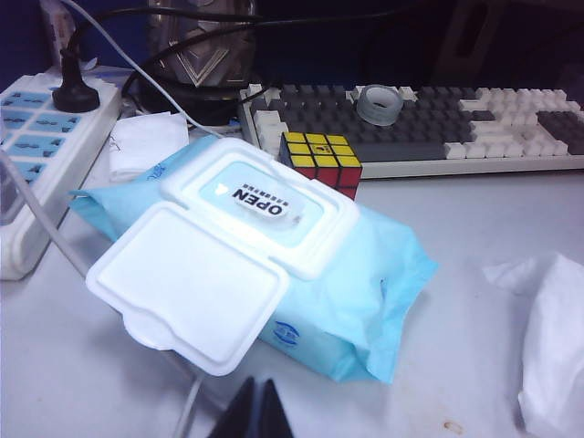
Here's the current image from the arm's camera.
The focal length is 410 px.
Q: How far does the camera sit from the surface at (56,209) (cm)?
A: 29.8 cm.
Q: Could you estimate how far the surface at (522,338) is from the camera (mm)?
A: 284 mm.
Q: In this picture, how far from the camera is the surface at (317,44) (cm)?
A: 56.3 cm.
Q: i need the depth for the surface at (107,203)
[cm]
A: 25.6 cm.
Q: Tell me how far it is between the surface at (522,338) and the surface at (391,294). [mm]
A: 102 mm.
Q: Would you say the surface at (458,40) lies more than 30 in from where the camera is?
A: No.
